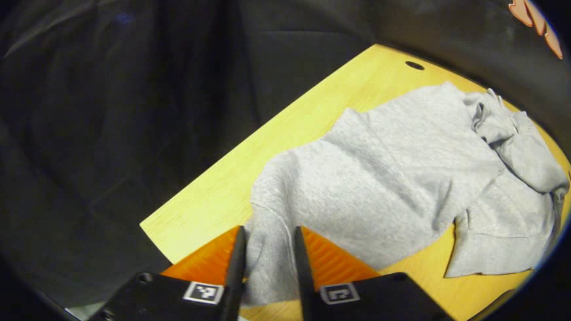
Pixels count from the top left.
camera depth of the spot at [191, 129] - 50.6 cm
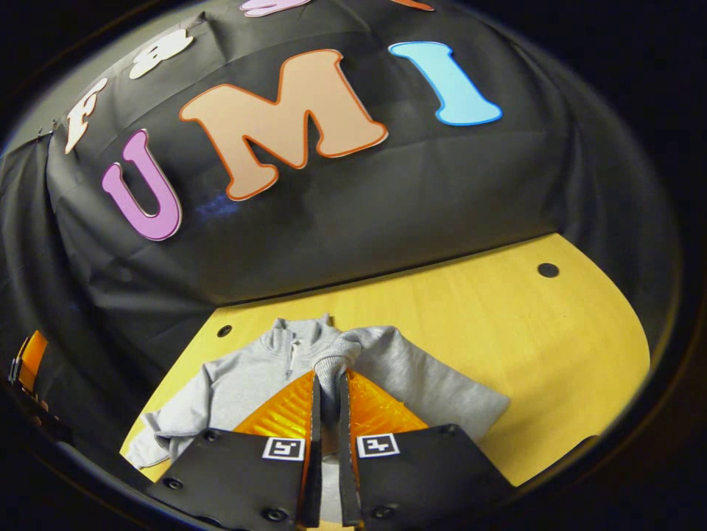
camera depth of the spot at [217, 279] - 61.0 cm
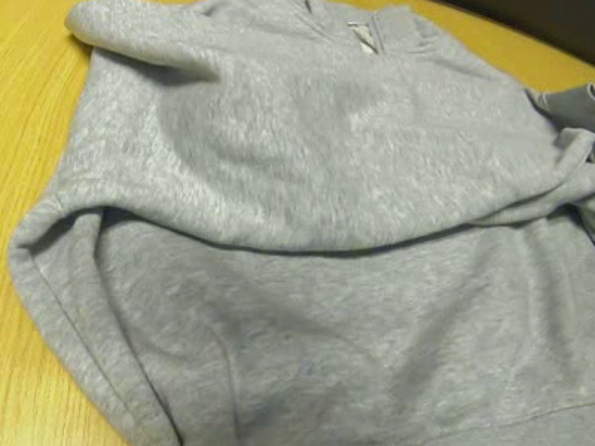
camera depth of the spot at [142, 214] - 18.6 cm
